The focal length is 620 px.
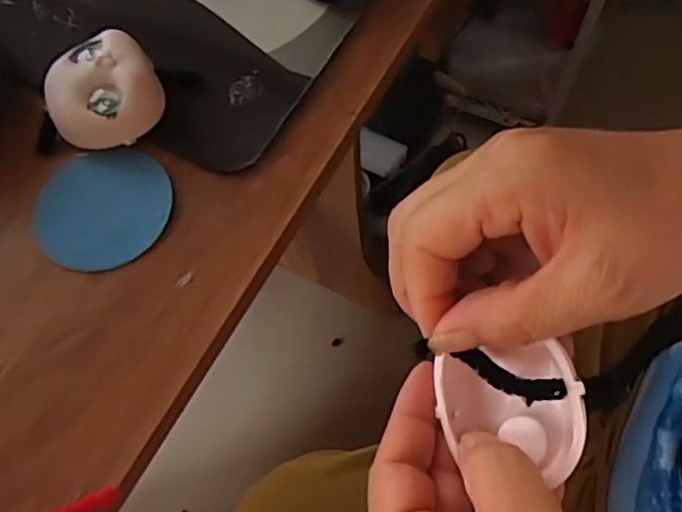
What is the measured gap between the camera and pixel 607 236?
0.180 m

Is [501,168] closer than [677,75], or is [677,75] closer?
[501,168]

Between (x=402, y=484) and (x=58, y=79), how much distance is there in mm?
217

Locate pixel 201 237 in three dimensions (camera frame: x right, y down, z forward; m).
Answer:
(-0.057, -0.008, 0.256)

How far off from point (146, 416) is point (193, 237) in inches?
2.87

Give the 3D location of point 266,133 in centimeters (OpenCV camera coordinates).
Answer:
(-3.3, -5.4, 27.3)

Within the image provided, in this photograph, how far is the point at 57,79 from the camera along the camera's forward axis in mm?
268

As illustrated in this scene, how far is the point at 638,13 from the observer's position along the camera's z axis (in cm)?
124.3

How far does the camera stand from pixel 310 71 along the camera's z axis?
286mm

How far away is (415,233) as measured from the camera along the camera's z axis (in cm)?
20.1

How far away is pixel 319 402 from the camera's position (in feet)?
3.182

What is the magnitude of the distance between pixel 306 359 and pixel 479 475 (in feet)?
2.582

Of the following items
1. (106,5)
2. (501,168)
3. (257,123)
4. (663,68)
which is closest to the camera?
(501,168)

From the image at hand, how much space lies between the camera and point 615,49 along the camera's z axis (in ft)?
4.296

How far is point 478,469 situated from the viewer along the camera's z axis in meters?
0.192

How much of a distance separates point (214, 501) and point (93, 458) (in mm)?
732

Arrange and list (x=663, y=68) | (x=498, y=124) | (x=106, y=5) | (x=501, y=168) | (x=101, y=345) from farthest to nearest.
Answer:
(x=663, y=68) → (x=498, y=124) → (x=106, y=5) → (x=101, y=345) → (x=501, y=168)

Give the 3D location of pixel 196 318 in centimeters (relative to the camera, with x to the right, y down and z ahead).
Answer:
(-5.6, 2.4, 24.1)

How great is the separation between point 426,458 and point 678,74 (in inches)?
56.11

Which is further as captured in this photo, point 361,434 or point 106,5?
point 361,434

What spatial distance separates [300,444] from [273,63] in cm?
77.0

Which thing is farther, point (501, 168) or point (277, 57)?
point (277, 57)

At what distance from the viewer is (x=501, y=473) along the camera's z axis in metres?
0.188
